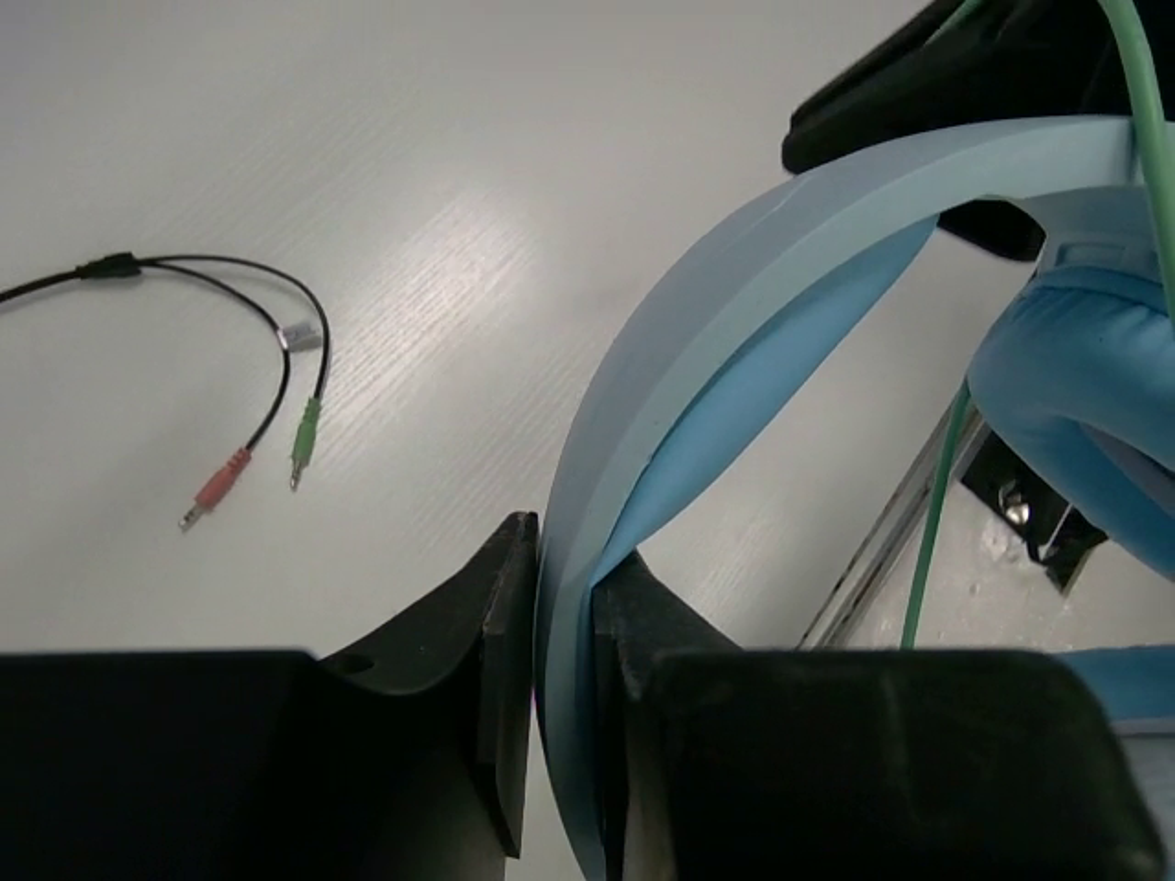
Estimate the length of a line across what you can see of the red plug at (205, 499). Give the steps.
True size ≈ 4.8 cm
Edge pixels: (180, 527), (250, 453)
Apparent size = √((250 − 180)² + (527 − 453)²) = 102 px
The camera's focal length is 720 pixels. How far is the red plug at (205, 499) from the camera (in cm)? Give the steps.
Depth = focal length × true size ÷ apparent size = 720 × 4.8 ÷ 102 = 33.9 cm
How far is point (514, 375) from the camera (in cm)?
41.3
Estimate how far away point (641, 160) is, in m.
0.463
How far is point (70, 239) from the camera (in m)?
0.366
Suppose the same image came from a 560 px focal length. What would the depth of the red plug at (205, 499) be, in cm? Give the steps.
Depth = focal length × true size ÷ apparent size = 560 × 4.8 ÷ 102 = 26.4 cm
